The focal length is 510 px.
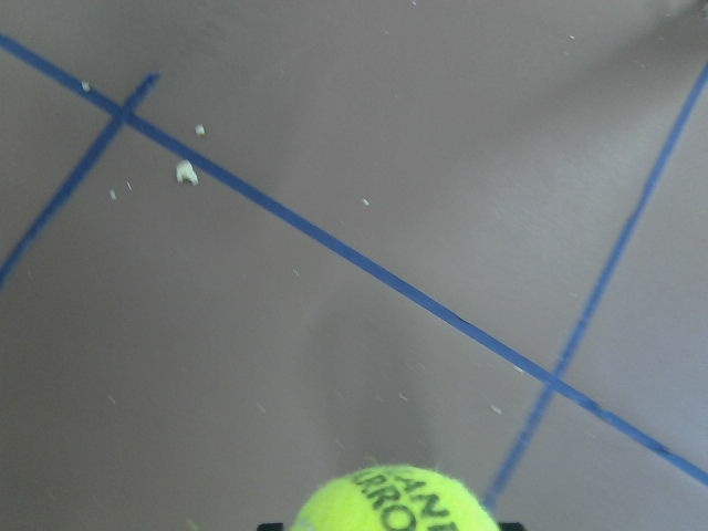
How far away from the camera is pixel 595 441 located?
428 mm

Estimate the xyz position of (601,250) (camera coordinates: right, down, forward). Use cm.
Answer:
(21.2, -1.5, 44.0)

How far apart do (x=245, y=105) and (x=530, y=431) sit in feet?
1.126

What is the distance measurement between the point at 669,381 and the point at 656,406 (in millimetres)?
26

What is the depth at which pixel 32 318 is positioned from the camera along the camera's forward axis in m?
0.353

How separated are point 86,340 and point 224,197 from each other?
13.9cm

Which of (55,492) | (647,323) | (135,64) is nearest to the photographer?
(55,492)

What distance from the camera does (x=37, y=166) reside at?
1.181ft

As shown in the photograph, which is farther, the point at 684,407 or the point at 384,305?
the point at 684,407

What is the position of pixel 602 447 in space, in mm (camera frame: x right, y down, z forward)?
(208, 150, 428)

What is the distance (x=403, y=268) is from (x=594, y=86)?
0.783 ft

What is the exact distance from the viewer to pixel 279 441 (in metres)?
0.378

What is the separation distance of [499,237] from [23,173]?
35.9 cm

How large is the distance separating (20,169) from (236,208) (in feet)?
0.490

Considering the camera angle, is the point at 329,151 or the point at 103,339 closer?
the point at 103,339

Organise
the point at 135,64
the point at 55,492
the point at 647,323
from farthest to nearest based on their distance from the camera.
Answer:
1. the point at 647,323
2. the point at 135,64
3. the point at 55,492

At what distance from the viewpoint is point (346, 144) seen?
0.404m

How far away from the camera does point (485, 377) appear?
16.23 inches

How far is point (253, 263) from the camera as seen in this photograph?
0.385m

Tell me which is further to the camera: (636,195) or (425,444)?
(636,195)

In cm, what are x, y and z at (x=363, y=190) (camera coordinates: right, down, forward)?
(0.7, -6.1, 40.4)

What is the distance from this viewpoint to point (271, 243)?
0.388m

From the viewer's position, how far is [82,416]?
1.161ft
